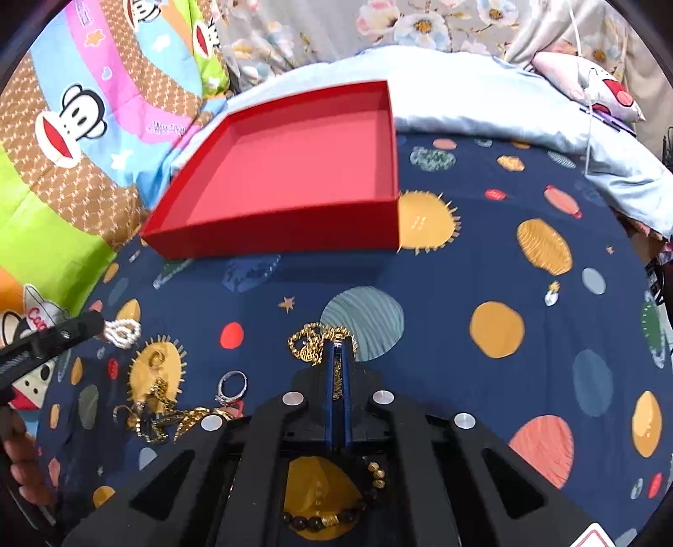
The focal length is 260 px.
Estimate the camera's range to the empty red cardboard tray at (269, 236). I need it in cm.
18.1
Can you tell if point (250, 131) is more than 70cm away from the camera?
no
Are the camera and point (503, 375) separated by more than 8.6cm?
yes
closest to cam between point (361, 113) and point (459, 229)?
point (459, 229)
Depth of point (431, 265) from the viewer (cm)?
16.3
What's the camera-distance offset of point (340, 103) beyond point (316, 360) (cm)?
14.8
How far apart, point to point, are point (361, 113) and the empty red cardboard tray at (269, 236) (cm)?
24.0
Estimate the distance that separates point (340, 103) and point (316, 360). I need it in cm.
32.0
